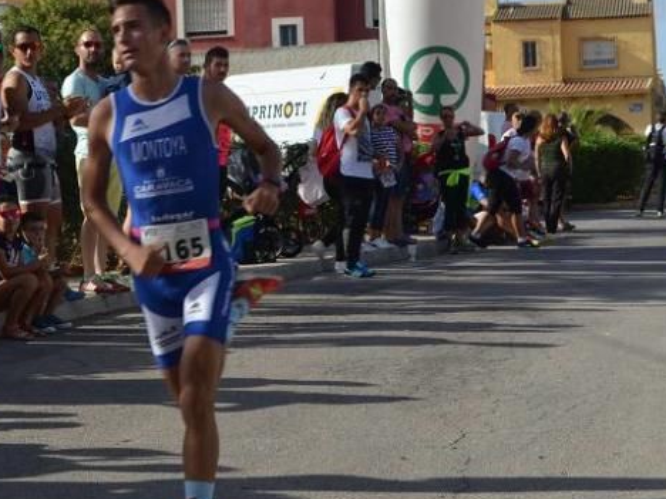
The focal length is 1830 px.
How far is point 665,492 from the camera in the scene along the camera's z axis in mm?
6877

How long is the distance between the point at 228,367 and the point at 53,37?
50.9 m

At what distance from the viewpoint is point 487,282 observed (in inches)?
652

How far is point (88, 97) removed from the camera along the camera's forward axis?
1370cm

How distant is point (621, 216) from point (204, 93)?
91.0 feet

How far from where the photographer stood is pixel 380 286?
16171 millimetres

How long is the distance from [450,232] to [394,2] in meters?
3.53

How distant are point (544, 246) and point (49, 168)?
34.5ft

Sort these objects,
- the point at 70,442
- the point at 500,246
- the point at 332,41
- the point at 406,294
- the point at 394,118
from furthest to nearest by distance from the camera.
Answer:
the point at 332,41 > the point at 500,246 > the point at 394,118 > the point at 406,294 > the point at 70,442

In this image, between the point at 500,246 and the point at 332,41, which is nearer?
the point at 500,246

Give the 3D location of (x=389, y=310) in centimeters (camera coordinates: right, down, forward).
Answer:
(42, 46, 1386)

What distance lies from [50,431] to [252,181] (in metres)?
8.68

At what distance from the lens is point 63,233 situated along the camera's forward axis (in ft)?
59.5

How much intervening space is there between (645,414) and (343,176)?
29.4 feet

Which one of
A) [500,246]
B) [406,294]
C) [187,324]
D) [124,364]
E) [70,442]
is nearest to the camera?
[187,324]

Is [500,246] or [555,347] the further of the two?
[500,246]

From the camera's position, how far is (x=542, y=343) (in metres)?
11.6

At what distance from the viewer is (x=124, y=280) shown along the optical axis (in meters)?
14.9

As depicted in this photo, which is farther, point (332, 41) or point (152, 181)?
point (332, 41)

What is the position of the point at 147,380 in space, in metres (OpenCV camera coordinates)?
(-1.04, 0.73, 10.25)

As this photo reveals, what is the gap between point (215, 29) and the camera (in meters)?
68.5

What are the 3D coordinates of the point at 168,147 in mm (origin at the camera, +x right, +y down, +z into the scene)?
(-555, -346, 6192)

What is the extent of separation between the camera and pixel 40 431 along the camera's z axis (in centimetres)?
854
